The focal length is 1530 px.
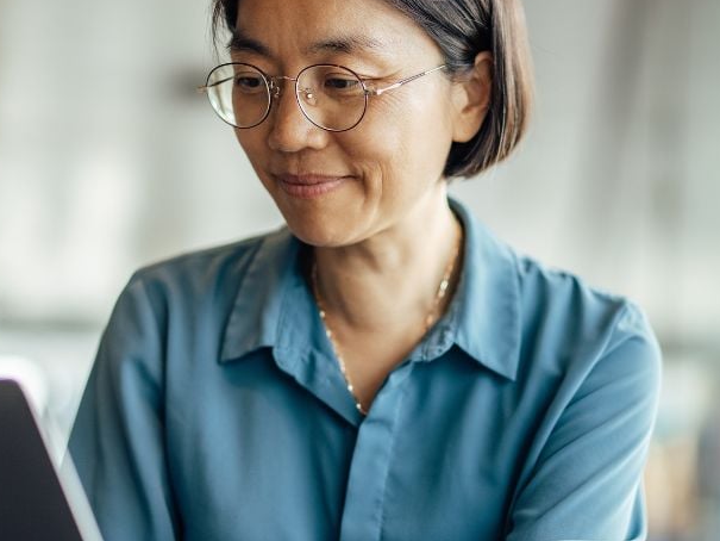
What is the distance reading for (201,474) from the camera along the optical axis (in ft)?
4.26

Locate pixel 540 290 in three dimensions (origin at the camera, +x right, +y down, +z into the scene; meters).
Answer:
(0.17, 0.02, 1.40)

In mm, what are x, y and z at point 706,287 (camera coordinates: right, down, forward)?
(1222, 61, 5333)

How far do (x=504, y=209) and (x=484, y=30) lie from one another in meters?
10.8

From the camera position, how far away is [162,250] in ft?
48.7

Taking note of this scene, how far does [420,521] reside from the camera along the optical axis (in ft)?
4.20

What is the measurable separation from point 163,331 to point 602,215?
9588mm

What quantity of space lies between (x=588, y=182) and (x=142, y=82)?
3.34 m

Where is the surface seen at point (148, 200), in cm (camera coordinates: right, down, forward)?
(-171, -57, 1256)

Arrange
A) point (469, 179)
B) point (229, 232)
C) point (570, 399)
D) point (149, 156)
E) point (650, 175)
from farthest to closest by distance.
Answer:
1. point (229, 232)
2. point (149, 156)
3. point (650, 175)
4. point (469, 179)
5. point (570, 399)

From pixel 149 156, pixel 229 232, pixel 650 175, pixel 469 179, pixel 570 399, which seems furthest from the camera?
pixel 229 232

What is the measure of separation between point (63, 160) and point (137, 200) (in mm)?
1409

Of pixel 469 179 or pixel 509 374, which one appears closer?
pixel 509 374

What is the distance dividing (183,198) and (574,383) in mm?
11275

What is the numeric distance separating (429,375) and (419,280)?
0.43 ft

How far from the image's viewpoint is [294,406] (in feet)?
4.39

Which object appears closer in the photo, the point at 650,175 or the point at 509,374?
the point at 509,374

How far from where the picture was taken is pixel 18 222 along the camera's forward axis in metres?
13.7

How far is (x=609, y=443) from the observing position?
4.08ft

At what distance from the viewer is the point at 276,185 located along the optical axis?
1.29m

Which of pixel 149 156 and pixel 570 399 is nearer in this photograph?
pixel 570 399

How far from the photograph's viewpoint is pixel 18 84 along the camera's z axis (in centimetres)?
925

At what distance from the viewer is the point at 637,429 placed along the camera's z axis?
127 centimetres
